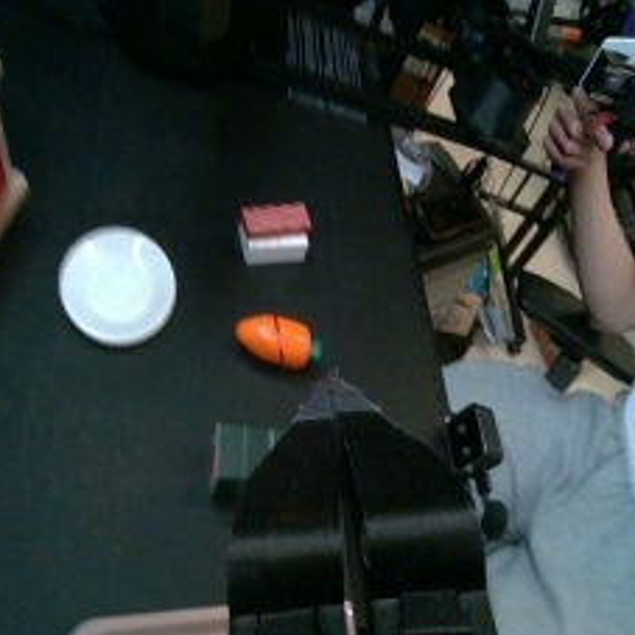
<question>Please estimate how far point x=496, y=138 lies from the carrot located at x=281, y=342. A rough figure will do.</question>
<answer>Roughly 50 centimeters.</answer>
